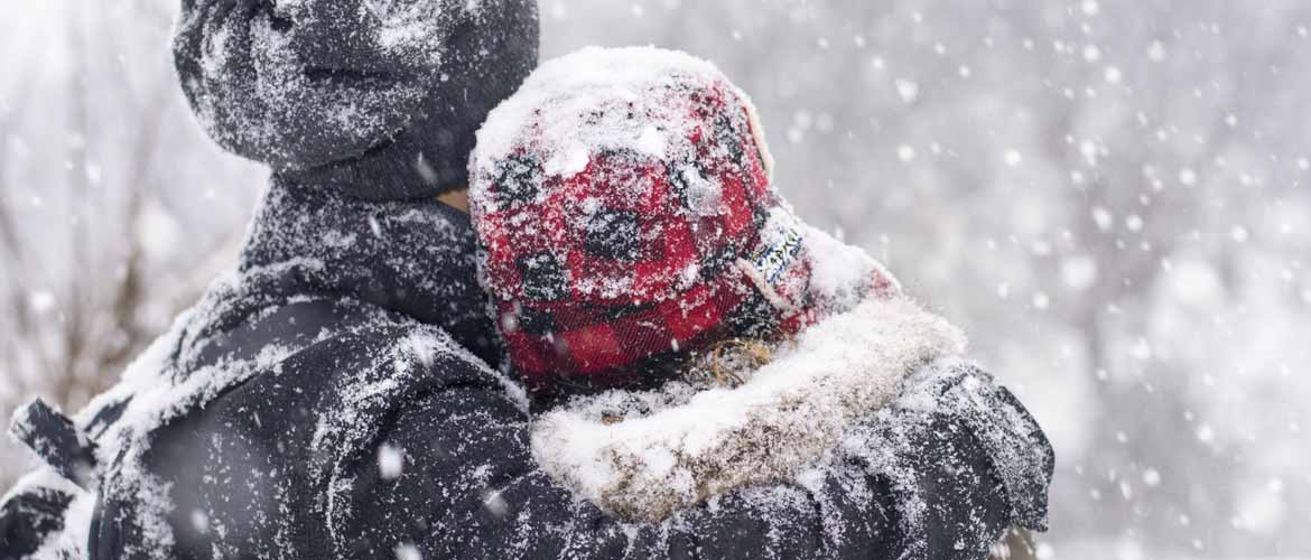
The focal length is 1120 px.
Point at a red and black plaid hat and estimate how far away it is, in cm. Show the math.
Pixel: (629, 216)
Opposite edges: (523, 89), (723, 335)
Apparent size = √((723 - 523)² + (335 - 89)²) = 317 px
Real size ≈ 22.5 cm
Distance from the camera = focal length × real size / apparent size = 1120 × 22.5 / 317 = 79.5 cm
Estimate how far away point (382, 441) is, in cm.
72.9
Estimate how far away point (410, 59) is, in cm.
81.7
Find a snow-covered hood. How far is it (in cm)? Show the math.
Pixel: (741, 420)
Opposite edges: (556, 478), (961, 334)
Apparent size = √((961 - 556)² + (478 - 334)²) = 430 px
Real size ≈ 28.7 cm
Distance from the camera = focal length × real size / apparent size = 1120 × 28.7 / 430 = 74.8 cm
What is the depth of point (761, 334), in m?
0.850
